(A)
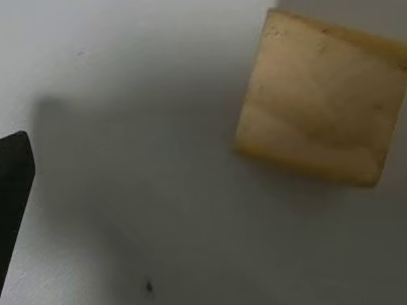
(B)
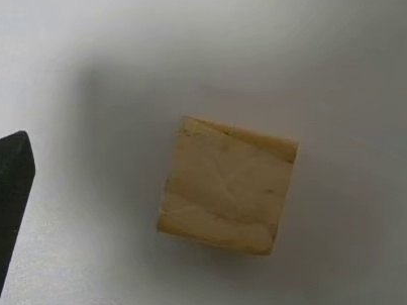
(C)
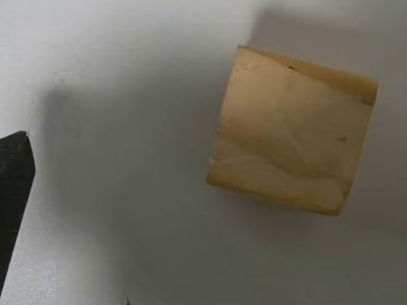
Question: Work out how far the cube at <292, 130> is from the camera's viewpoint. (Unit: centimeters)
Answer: 11.4 centimeters

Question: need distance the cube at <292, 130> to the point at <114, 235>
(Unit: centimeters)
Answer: 5.1 centimeters

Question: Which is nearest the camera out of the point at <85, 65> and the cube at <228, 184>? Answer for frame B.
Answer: the cube at <228, 184>

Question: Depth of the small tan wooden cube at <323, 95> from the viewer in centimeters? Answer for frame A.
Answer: 10.9 centimeters

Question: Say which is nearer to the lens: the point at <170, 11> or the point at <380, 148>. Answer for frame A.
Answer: the point at <380, 148>

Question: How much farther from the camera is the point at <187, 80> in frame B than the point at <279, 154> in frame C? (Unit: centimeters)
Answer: 5.1 centimeters

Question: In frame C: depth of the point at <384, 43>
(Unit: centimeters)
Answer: 13.7 centimeters

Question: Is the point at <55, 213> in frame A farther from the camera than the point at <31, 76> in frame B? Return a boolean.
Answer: false

